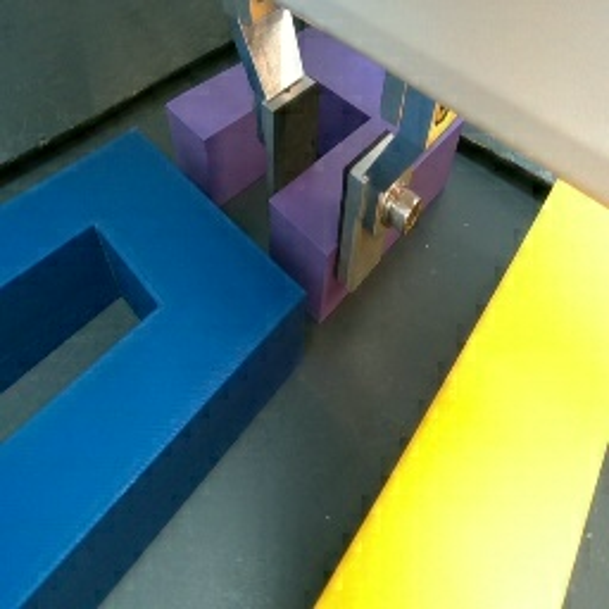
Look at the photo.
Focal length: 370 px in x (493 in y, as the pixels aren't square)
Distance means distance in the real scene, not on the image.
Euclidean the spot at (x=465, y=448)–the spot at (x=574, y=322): 51 millimetres
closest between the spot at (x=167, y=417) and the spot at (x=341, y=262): The spot at (x=167, y=417)
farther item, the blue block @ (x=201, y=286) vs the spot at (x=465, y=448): The blue block @ (x=201, y=286)
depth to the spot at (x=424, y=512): 82 millimetres
